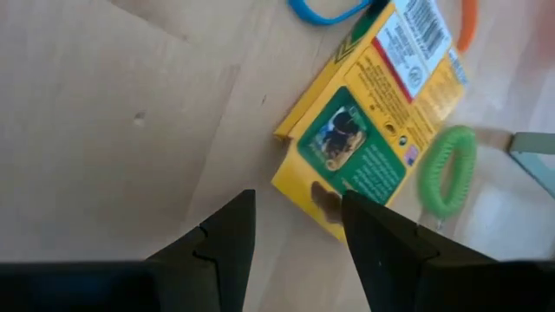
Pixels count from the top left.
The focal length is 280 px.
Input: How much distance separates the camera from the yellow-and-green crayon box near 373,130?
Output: 123 millimetres
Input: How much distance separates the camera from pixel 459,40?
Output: 158 millimetres
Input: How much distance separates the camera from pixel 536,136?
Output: 197 millimetres
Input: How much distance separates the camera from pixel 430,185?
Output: 165 millimetres
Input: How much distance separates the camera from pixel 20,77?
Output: 74 millimetres
